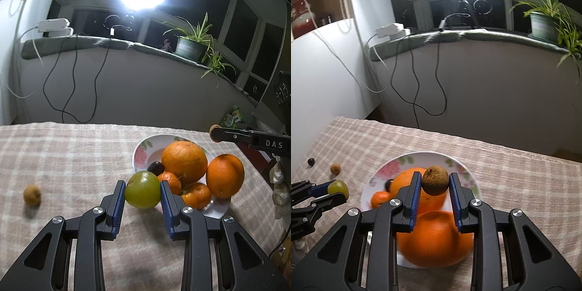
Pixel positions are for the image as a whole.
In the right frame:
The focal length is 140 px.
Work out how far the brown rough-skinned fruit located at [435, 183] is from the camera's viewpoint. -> 112 millimeters.
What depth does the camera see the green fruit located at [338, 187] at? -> 148 millimeters.
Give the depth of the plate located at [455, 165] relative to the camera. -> 208 millimeters.
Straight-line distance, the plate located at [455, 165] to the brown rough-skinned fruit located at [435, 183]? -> 101 millimeters.
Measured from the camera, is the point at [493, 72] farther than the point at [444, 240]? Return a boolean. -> True
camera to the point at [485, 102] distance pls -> 492 millimeters.
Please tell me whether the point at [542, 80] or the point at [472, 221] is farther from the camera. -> The point at [542, 80].
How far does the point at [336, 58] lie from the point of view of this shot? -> 376 millimeters.
